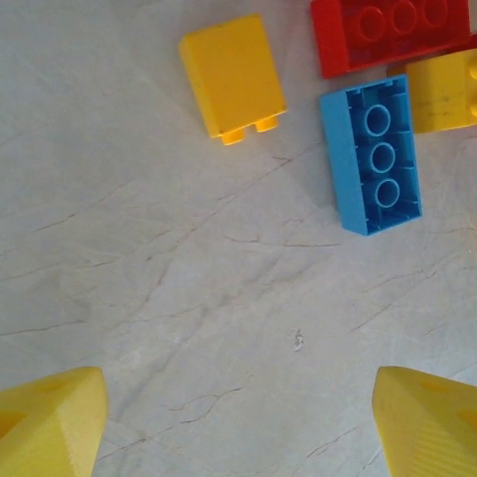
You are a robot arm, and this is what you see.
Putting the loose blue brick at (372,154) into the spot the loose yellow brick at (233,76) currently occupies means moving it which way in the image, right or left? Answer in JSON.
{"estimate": "left"}
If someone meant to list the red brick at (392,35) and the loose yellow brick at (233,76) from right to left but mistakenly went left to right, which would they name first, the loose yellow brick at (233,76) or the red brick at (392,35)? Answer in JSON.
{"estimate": "the loose yellow brick"}
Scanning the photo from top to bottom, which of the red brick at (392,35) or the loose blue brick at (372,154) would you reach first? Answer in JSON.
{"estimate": "the red brick"}
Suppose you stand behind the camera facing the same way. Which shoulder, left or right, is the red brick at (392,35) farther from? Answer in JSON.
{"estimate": "left"}
